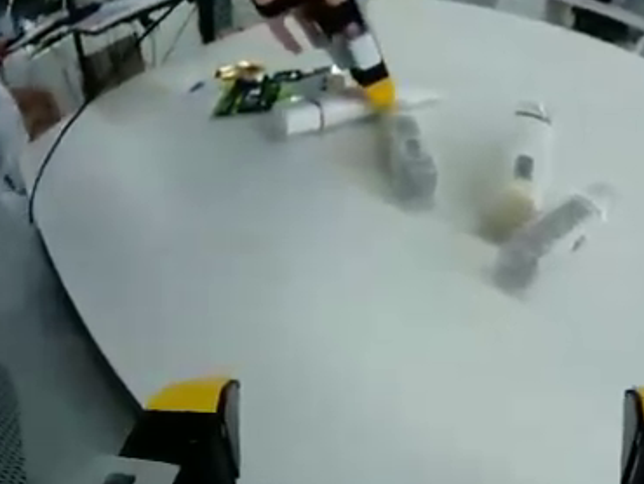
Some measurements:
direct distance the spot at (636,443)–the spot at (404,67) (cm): 51
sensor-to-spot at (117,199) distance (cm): 31
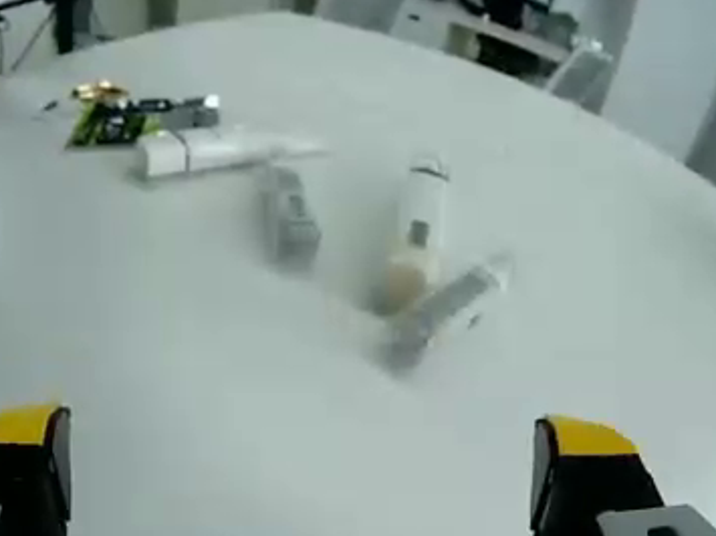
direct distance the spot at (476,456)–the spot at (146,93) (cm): 51
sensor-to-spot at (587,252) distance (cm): 39
